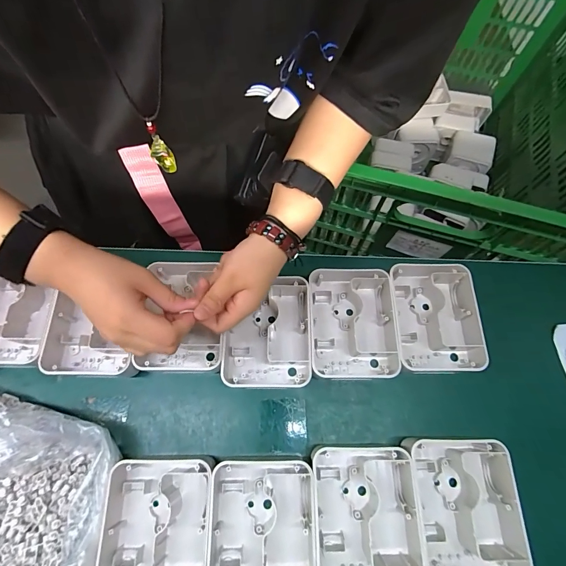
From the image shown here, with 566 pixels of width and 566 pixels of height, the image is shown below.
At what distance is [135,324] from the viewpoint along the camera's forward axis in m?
0.26

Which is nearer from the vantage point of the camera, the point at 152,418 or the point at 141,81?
the point at 141,81

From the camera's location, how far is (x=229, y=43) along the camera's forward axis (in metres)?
0.19

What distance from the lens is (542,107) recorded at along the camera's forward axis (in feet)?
2.33

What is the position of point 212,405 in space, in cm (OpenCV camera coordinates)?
(-8.1, 14.2, 38.9)

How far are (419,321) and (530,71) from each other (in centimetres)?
76.5

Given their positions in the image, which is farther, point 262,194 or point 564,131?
point 564,131

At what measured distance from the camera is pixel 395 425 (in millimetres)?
388

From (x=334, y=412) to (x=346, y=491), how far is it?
77 mm

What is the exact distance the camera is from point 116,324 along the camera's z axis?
0.26 meters

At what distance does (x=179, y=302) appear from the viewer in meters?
0.29

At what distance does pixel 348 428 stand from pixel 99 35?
395 millimetres

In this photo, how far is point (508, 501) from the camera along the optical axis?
0.32 m

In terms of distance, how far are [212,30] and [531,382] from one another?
0.54 meters

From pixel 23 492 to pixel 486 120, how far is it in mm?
1199

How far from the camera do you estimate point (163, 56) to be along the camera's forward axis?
0.609 feet

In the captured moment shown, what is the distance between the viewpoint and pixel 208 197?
389 mm

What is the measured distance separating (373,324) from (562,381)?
9.44 inches

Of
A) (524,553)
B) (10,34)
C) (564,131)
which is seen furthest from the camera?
(564,131)

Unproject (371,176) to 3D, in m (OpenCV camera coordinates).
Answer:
(0.115, -0.139, 0.439)

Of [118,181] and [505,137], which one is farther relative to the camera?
[505,137]

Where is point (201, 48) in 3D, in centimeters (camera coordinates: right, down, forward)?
(-4.5, -13.0, 18.6)

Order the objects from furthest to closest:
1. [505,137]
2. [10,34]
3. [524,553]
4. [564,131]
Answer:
[505,137], [564,131], [524,553], [10,34]
